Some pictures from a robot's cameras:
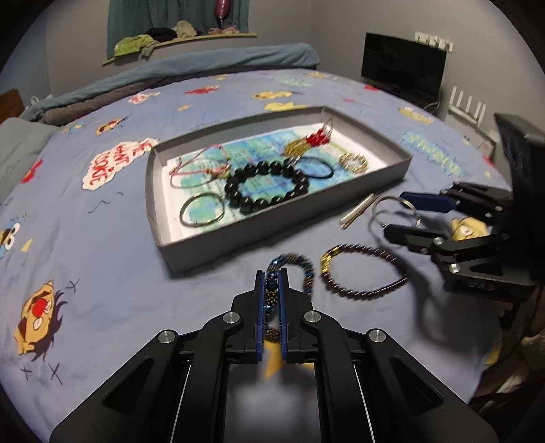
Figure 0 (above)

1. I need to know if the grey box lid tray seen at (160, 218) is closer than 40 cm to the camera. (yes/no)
Yes
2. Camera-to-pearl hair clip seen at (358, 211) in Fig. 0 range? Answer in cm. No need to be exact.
About 19 cm
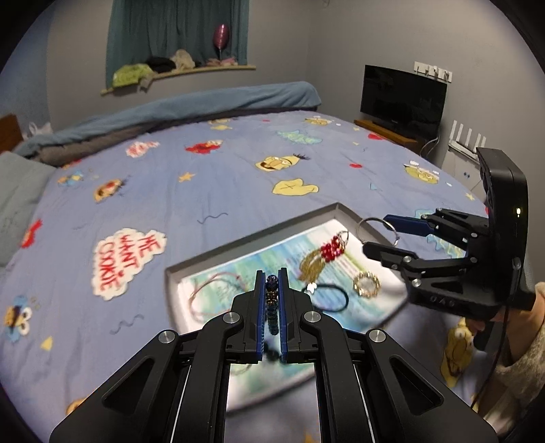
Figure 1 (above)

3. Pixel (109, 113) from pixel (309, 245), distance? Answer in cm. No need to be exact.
About 220 cm
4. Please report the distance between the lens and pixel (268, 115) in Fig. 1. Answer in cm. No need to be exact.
About 100 cm
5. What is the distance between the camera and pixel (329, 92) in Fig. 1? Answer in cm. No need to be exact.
About 182 cm
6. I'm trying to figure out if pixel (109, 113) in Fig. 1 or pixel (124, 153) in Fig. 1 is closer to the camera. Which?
Pixel (124, 153) in Fig. 1
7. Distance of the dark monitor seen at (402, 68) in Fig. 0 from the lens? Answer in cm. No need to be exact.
About 96 cm
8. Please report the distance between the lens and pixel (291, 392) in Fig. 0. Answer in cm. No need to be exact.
About 10 cm
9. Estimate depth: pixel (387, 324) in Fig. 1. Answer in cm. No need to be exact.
About 21 cm
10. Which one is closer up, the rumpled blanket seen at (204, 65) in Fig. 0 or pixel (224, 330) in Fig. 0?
Pixel (224, 330) in Fig. 0
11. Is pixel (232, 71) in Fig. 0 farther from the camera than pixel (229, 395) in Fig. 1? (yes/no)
Yes
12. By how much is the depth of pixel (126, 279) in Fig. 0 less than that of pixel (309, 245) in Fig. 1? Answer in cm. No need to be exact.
17 cm
